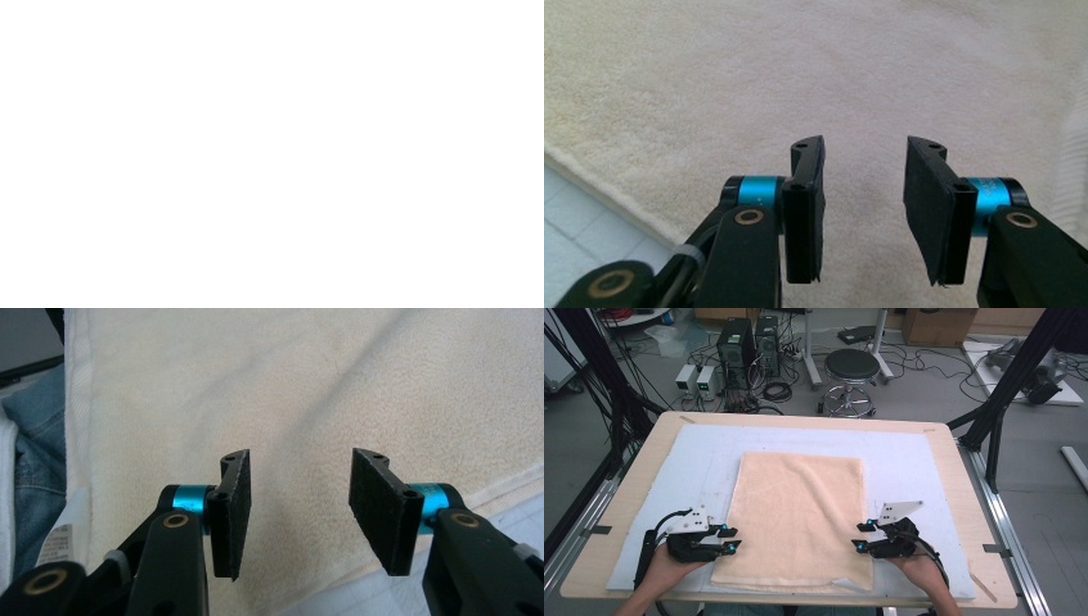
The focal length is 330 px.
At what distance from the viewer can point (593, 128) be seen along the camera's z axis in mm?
170

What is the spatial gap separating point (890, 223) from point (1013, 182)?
7.2 centimetres

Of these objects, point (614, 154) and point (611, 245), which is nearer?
point (611, 245)

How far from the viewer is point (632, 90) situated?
0.186 meters

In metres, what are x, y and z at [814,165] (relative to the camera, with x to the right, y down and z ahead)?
(0.000, 0.003, 0.085)

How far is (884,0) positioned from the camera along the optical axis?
0.243 metres

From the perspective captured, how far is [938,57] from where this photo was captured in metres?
0.209

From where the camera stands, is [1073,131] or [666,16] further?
[666,16]

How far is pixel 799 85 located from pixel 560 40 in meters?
0.150

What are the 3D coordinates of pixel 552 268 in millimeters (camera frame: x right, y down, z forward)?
(-101, 44, 132)

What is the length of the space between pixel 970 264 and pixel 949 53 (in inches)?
5.63

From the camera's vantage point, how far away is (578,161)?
15.9 centimetres

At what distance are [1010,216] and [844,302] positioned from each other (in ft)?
0.259

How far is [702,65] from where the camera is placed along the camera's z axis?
19.8 cm

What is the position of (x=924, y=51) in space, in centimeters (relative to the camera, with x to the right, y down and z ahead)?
(7.2, -6.7, 21.1)

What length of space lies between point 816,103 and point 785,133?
26 mm

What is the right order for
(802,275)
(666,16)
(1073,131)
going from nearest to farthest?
(802,275), (1073,131), (666,16)

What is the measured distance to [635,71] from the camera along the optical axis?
194 millimetres

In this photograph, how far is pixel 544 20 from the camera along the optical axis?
0.713 feet

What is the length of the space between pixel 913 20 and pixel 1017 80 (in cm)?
8.2

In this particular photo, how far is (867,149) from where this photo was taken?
0.167 metres

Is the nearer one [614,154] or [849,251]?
[849,251]

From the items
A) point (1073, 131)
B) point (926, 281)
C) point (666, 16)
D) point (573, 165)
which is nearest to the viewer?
point (926, 281)
